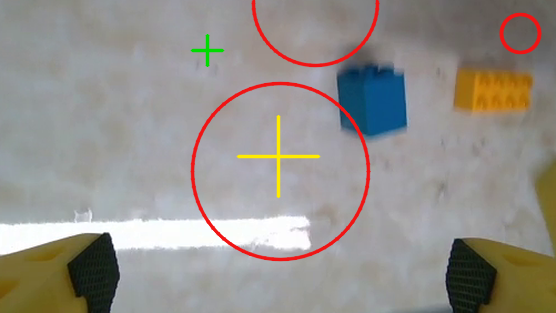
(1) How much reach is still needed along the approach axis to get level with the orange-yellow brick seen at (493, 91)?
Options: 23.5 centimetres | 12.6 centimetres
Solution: 23.5 centimetres
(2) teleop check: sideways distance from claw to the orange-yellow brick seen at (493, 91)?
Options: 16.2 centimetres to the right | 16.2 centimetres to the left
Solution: 16.2 centimetres to the right
